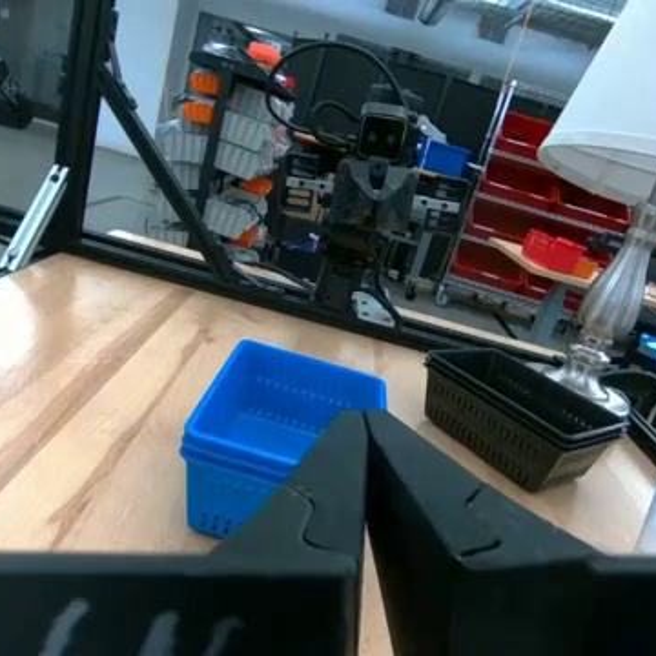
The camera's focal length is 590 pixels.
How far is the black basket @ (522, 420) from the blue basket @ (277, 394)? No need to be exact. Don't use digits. one hundred ninety-nine millimetres
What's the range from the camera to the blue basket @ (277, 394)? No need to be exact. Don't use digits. four hundred forty-eight millimetres
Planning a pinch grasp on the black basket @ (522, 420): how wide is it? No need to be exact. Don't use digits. one hundred fifty-four millimetres
